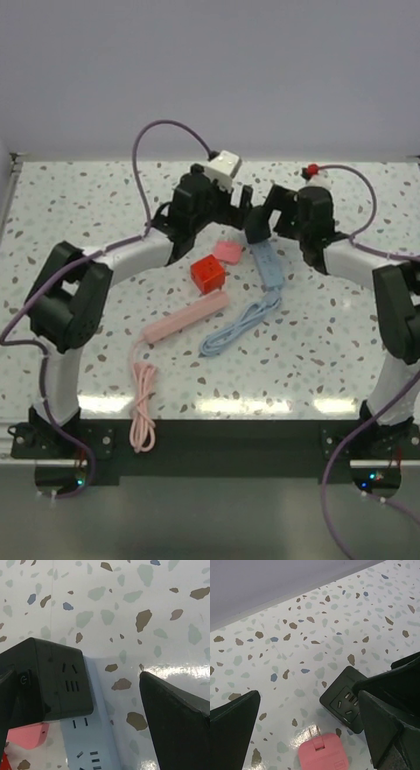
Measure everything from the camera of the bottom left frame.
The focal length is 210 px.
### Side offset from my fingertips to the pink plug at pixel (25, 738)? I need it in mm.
left: 61 mm

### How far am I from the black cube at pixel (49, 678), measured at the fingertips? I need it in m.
roughly 0.021 m

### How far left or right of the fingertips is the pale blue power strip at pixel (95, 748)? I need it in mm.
right: 15 mm

